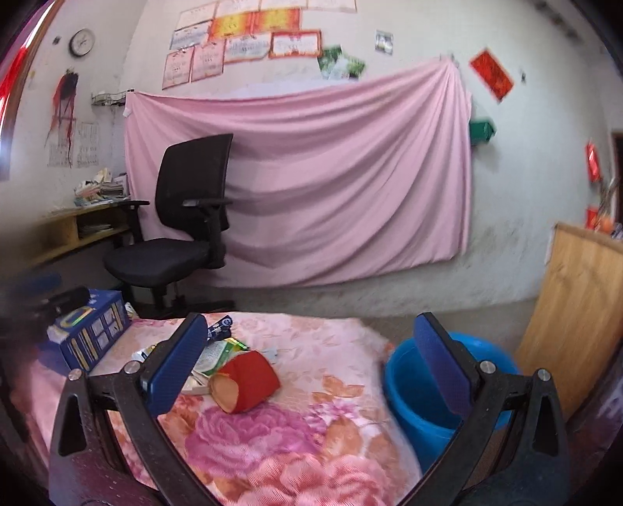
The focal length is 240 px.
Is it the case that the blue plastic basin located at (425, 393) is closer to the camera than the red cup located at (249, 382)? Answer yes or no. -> No.
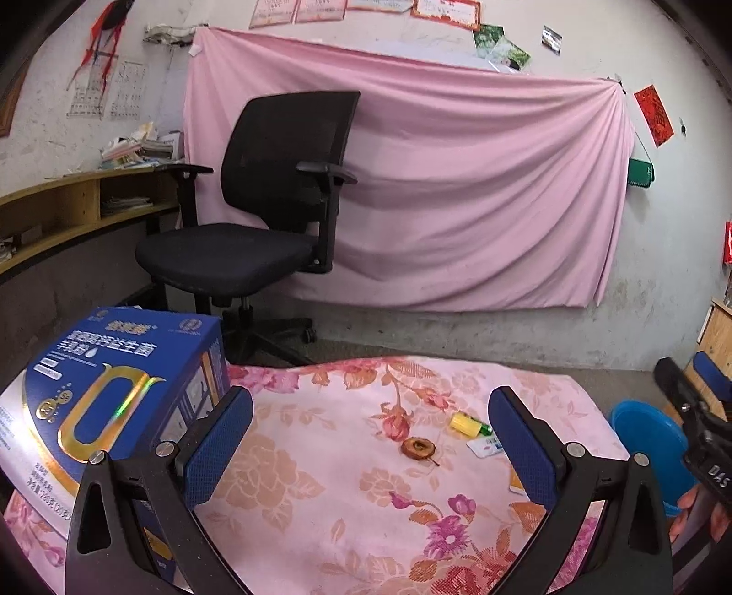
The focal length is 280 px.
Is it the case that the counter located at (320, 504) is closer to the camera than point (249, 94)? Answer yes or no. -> Yes.
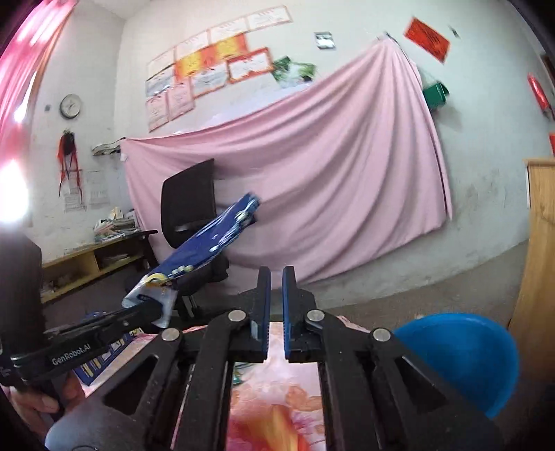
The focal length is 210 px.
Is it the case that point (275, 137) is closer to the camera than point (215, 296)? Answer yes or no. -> Yes.
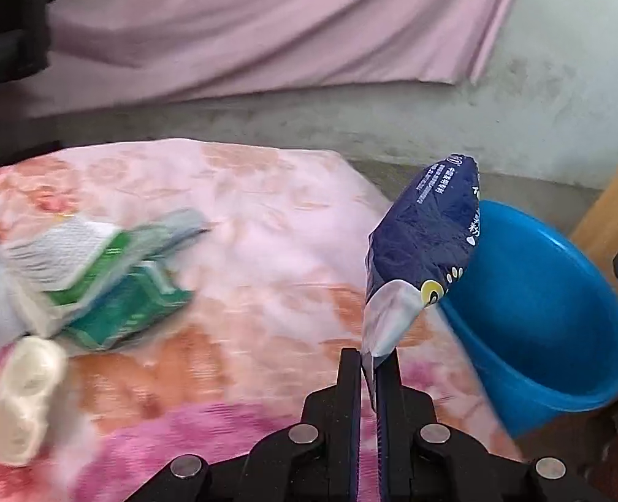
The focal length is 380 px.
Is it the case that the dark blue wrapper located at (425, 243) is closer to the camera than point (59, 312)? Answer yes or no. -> Yes.
